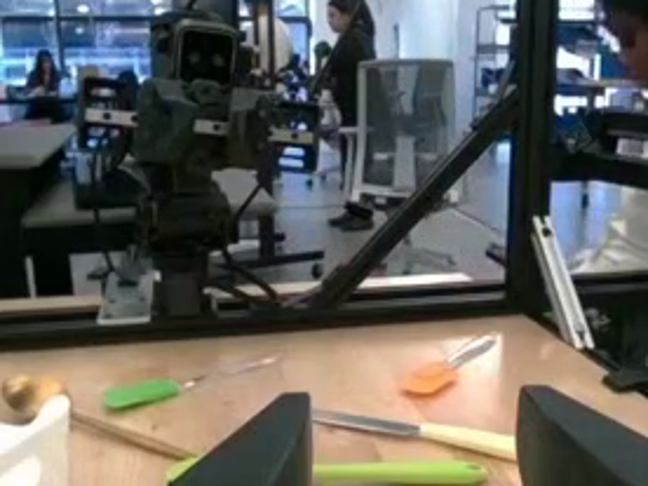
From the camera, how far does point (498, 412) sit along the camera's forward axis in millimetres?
570

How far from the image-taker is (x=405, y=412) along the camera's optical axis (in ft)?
1.874

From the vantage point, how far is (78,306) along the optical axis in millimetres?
797

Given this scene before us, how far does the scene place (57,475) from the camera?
0.395 m

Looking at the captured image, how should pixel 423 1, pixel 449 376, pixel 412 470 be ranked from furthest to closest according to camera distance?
1. pixel 423 1
2. pixel 449 376
3. pixel 412 470

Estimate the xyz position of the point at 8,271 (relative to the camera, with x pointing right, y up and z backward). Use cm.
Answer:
(-43.3, -4.0, -104.9)

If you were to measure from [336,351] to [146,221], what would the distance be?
216 millimetres

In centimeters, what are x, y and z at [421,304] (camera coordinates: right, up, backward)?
(10.2, -6.5, -79.2)

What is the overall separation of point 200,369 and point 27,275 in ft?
1.668

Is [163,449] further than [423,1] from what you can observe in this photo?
No

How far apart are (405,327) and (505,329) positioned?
0.329ft

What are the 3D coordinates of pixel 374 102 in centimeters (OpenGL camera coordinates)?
(24.3, 66.9, -368.3)

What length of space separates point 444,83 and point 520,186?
3.113 metres

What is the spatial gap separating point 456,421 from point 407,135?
3.275 metres

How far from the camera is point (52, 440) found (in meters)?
0.386

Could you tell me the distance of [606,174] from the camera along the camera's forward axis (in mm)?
935

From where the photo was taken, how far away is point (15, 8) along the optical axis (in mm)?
4601

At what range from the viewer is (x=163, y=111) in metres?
0.547

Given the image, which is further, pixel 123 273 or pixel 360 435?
pixel 123 273

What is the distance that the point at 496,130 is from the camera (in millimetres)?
753

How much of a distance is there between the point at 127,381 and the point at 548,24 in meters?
0.507

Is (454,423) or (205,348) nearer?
(454,423)

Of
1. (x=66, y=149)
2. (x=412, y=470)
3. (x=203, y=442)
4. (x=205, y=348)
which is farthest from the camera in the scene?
(x=66, y=149)
